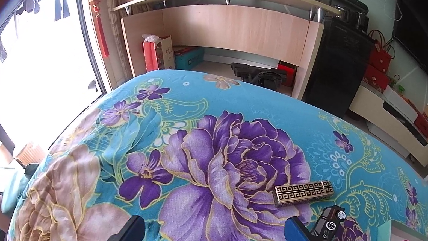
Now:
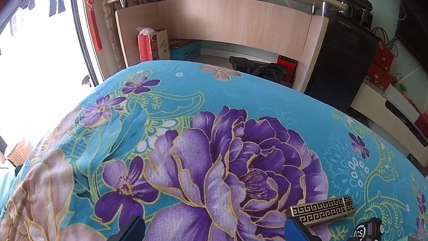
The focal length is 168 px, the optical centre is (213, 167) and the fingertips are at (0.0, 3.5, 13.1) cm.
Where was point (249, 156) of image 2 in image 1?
[243, 150]
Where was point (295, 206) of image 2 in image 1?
[278, 186]
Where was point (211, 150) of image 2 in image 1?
[213, 145]
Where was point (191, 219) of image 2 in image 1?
[198, 195]
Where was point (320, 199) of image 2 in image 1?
[302, 183]
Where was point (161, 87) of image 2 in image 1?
[170, 94]
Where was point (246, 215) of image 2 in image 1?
[240, 193]
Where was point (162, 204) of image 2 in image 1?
[175, 185]
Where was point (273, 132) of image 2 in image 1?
[264, 131]
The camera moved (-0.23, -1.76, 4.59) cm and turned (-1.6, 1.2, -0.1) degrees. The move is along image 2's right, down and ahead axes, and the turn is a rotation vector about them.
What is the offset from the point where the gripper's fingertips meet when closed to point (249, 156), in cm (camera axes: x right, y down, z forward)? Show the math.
Match in image 1: (243, 150)
Lens distortion: small
With the camera's turn undone = (243, 150) rotated by (1.6, -1.2, 0.1) degrees = (240, 145)
Parallax in y = 145 − 156 = -11 px
Pixels from centre = 145 − 167 = -22 px
Depth = (focal length × move down − pixels from centre × move ahead) / parallax = (168 × (-1.76) − (-22) × 4.59) / (-11) = (-295.68 − (-100.98)) / (-11) = -194.7 / (-11) = 17.7 cm
Right of the camera = (x − centre x) × depth / focal length = (249 − 213) × 17.7 / 168 = 3.8 cm
Down from the camera = (y − centre y) × depth / focal length = (156 − 167) × 17.7 / 168 = -1.2 cm
Offset = (right, down, depth) − fingertips = (3.8, -1.2, 17.7) − (0.0, 3.5, 13.1) = (3.8, -4.7, 4.6) cm
Between the fingers? no
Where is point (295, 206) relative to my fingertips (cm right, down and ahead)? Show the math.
Match in image 1: (278, 186)
Lens distortion: too large to triangulate
Depth ≈ 13.0 cm
Right of the camera ≈ 7.0 cm
Down from the camera ≈ 3.3 cm
Offset = (right, down, depth) − fingertips = (7.0, 3.3, 13.0) − (0.0, 3.5, 13.1) = (7.0, -0.2, -0.1) cm
Between the fingers? no
